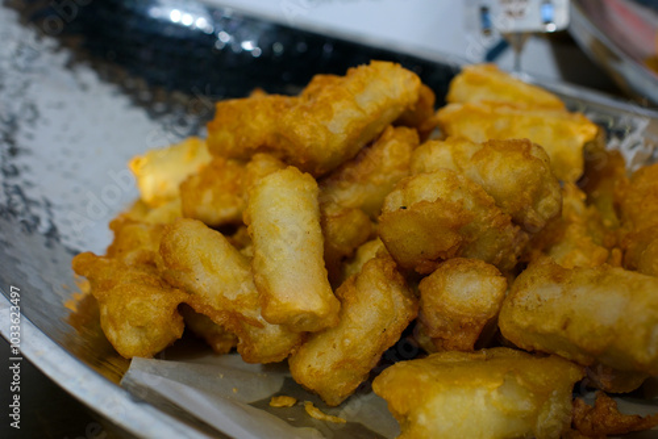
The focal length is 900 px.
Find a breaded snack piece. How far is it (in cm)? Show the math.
Position in the image: (316, 118)
Opposite edges: (208, 145), (419, 92)
Apparent size = sqrt((419 - 208)**2 + (145 - 92)**2) = 218 px
Actual size ~ 7.0 cm
Depth = focal length * actual size / apparent size = 900 * 7.0 / 218 = 28.9 cm
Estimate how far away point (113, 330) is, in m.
0.265
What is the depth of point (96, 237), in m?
0.354
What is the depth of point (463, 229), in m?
0.262
